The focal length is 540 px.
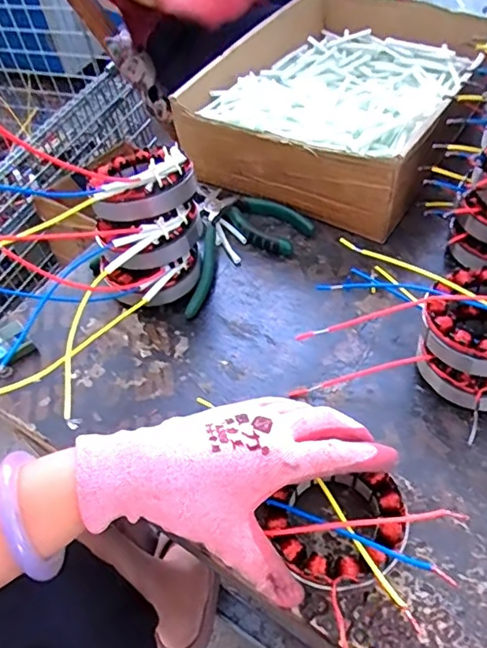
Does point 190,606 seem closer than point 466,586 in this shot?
No

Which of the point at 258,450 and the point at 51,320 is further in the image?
the point at 51,320

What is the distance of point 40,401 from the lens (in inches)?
16.71

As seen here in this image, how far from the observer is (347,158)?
45.4 cm

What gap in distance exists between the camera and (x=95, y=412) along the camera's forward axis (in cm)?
41.4

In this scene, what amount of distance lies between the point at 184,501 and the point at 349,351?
0.674ft

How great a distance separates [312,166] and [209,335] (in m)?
0.176

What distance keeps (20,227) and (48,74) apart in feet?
1.633

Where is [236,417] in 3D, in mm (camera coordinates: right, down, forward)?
(-4, 55, 311)

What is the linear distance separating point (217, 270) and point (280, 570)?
278 mm

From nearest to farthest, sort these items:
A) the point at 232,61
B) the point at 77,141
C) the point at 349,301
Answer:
the point at 349,301 < the point at 232,61 < the point at 77,141

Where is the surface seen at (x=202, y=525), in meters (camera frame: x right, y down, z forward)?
(-0.022, 0.107, 0.283)

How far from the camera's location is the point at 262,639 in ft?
2.141

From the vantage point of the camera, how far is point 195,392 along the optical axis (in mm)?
418

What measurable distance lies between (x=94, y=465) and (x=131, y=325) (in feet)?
0.661

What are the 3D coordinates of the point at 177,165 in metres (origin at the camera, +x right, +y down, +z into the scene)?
(-0.050, -0.122, 0.423)

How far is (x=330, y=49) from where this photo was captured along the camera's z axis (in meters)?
0.660

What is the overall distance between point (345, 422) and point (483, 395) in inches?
4.23

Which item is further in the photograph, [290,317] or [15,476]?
[290,317]

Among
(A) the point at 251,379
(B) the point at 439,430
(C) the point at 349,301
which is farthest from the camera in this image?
(C) the point at 349,301

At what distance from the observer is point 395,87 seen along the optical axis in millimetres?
630

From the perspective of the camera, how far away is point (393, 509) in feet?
1.040

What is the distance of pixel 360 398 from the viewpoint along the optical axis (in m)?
0.404
